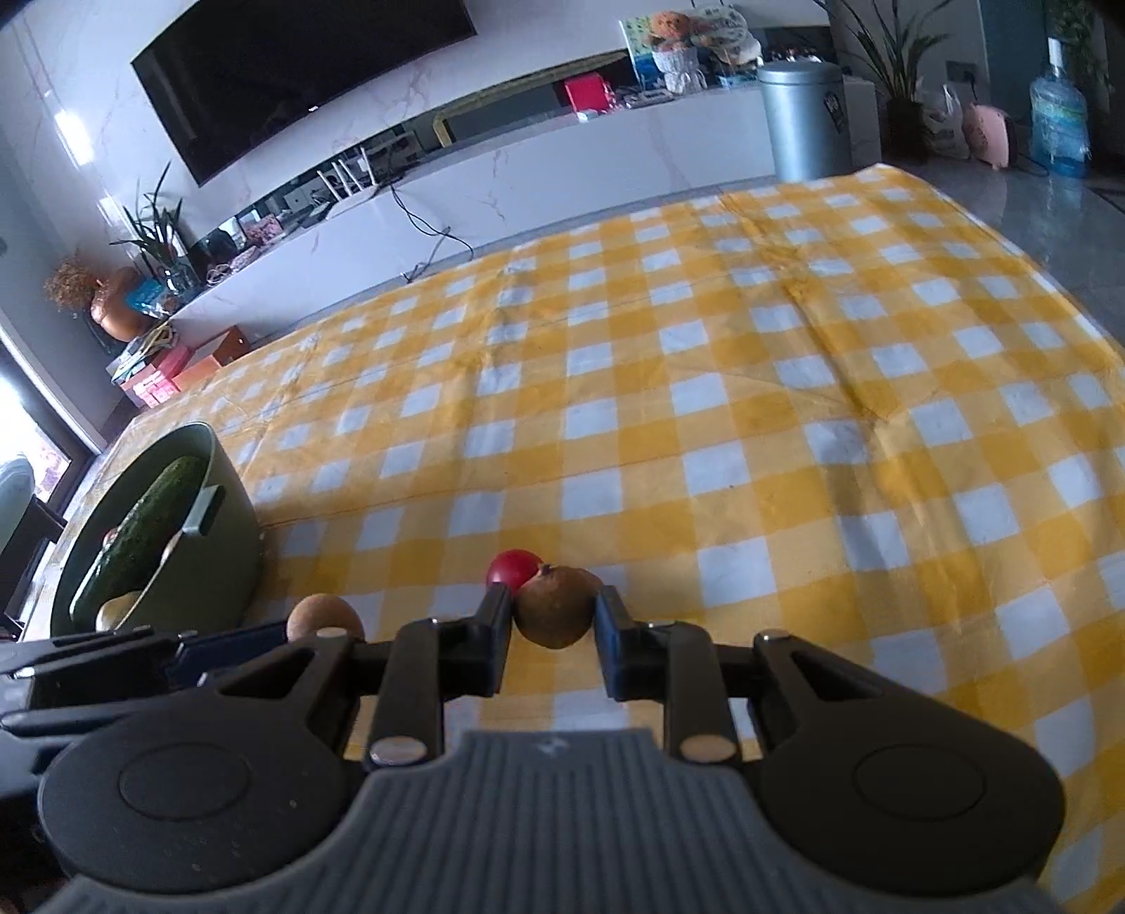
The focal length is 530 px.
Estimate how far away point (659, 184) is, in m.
1.466
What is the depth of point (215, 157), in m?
1.420
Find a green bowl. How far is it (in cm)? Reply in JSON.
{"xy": [204, 585], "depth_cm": 23.8}
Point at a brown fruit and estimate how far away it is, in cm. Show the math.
Position in the image: (556, 601)
Edge pixels: (544, 646), (564, 567)
Size in pixels = √((564 - 544)² + (646 - 567)²) = 81 px
Physical size ≈ 2.3 cm
Distance = focal length × physical size / size in pixels = 530 × 2.3 / 81 = 15.0 cm
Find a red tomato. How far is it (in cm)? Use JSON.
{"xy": [513, 566], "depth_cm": 22.1}
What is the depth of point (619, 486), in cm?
26.0
